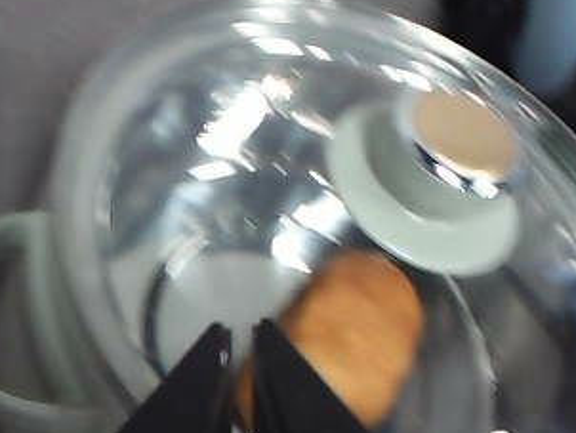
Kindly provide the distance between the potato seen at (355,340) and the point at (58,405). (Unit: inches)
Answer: About 4.7 inches
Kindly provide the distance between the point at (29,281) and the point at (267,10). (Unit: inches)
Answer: About 6.2 inches
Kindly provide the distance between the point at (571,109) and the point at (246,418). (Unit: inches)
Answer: About 15.1 inches
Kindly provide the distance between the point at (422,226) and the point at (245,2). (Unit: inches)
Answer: About 5.3 inches
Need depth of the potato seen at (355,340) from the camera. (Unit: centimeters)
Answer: About 33.2 centimeters
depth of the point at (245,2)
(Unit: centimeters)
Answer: About 35.8 centimeters
